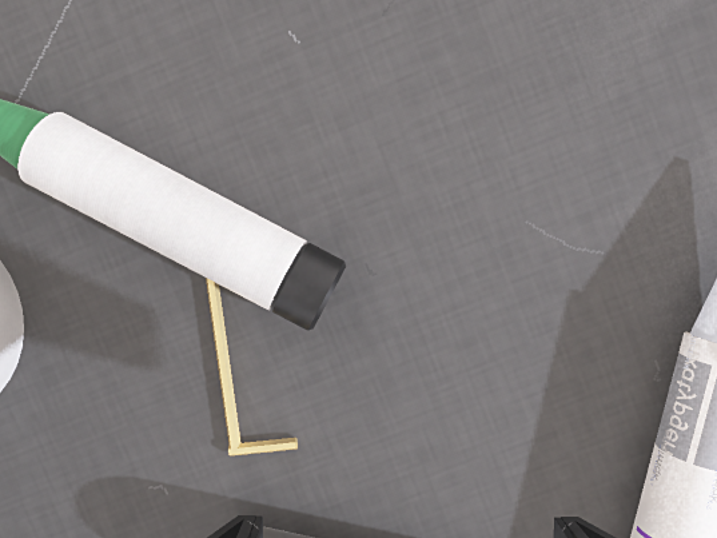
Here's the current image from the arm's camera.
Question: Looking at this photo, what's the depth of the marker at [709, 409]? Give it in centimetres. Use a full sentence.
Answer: From the lens, the marker at [709, 409] is about 14 cm away.

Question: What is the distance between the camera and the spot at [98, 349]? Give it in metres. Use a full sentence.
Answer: Relative to the camera, the spot at [98, 349] sits at a depth of 0.16 m.

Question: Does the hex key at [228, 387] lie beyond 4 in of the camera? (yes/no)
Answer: yes

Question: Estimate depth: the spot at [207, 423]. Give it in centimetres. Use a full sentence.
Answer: From the viewpoint of this photo, the spot at [207, 423] is 16 cm away.

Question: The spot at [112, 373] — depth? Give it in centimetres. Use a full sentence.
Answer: From the lens, the spot at [112, 373] is about 16 cm away.

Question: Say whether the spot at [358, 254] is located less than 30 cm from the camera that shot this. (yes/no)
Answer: yes

